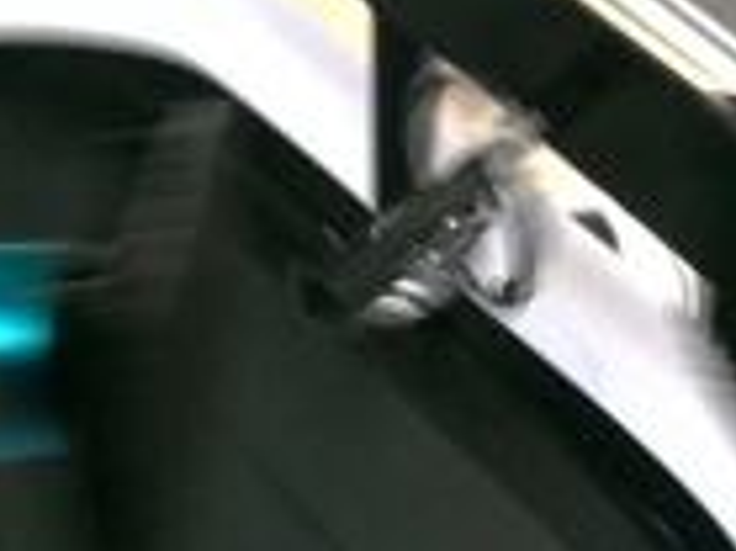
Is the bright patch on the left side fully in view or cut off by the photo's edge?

Cut off by the edge

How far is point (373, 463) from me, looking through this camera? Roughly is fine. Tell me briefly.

It's roughly 12 inches from the lens.

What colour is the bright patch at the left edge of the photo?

It is teal.

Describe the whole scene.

This is a blurry close-up with a large dark area across the lower left and a pale, curved surface running diagonally beside it. Near the middle is a black and shiny silver part, with another dark shape across the upper right. A teal patch shows at the left edge, and the blur makes it hard to tell what the objects are.

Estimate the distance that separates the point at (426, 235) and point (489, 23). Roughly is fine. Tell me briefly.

1 inch

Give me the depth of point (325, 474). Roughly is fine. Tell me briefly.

Somewhere near 12 inches.

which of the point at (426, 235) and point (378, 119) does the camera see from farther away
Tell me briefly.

I'd go with point (378, 119).

